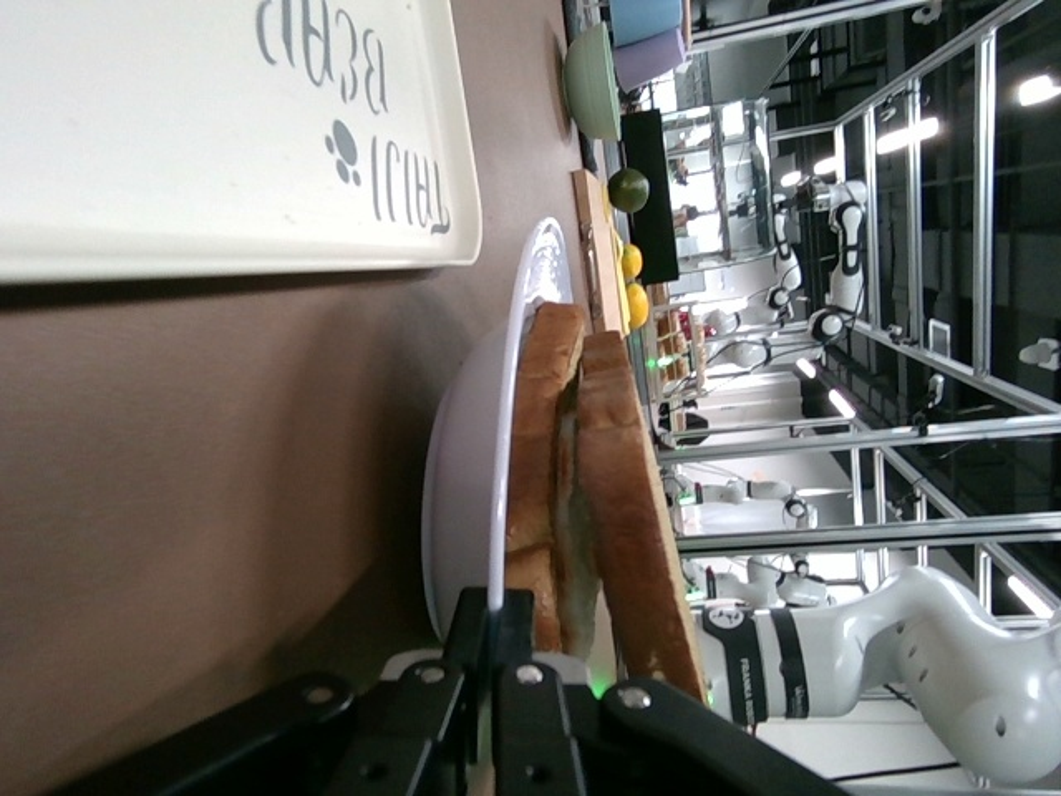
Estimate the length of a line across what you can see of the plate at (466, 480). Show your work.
True size: about 13.1 cm
Edges: (439, 637), (532, 231)
Size in pixels = sqrt((532 - 439)^2 + (637 - 231)^2) = 417 px
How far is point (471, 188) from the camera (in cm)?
30.1
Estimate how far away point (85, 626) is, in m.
0.099
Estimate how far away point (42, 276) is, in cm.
9.0
